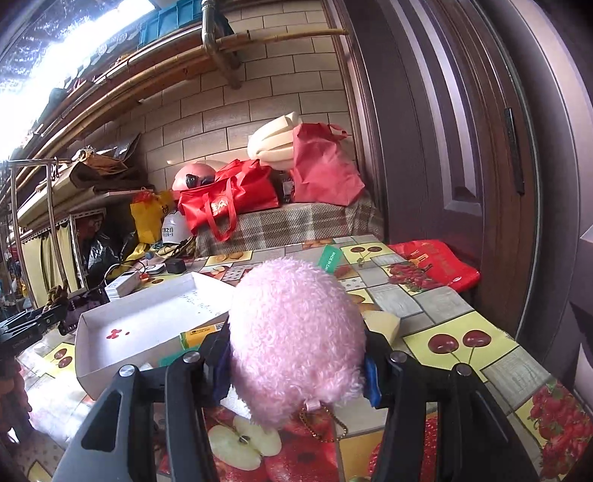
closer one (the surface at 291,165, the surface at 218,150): The surface at 291,165.
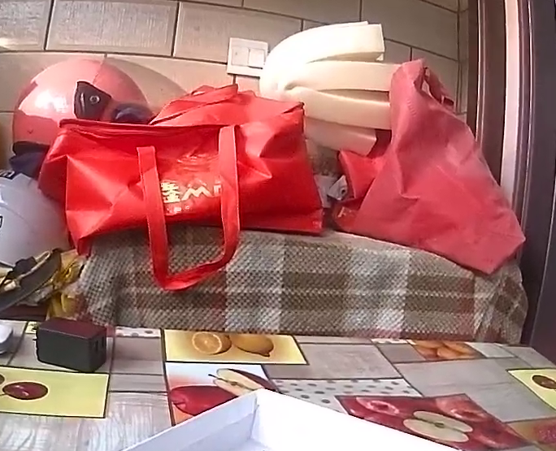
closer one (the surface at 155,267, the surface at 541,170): The surface at 155,267.
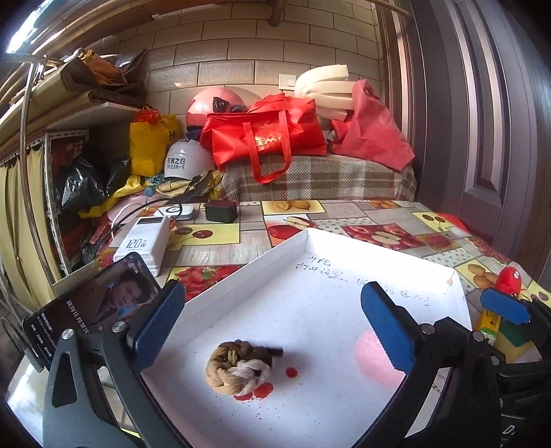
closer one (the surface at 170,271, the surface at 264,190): The surface at 170,271.
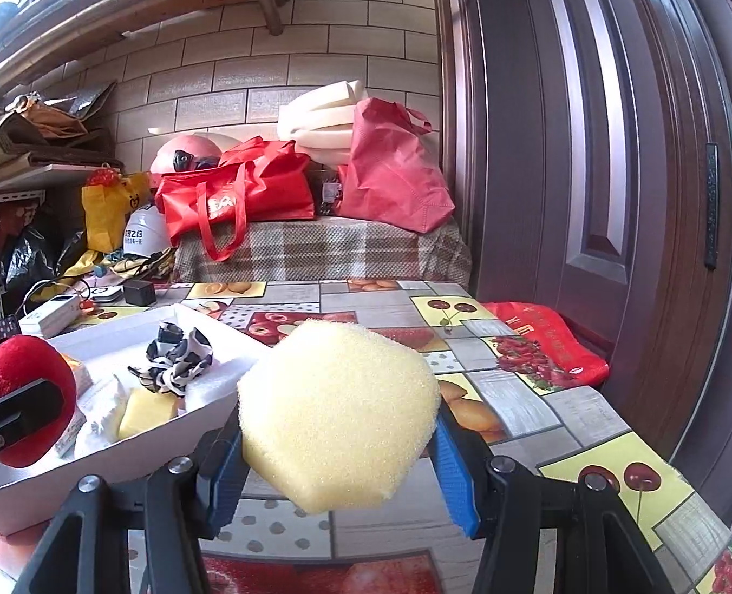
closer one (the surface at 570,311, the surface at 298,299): The surface at 298,299.
